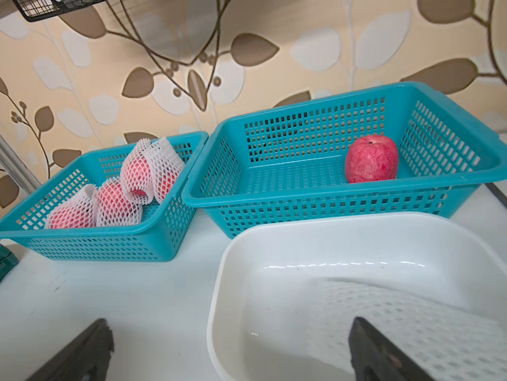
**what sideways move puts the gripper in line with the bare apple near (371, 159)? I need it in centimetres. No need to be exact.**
right: 20 cm

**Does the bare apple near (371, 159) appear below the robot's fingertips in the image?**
no

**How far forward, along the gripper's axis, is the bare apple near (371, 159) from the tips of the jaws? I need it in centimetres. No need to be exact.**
26 cm

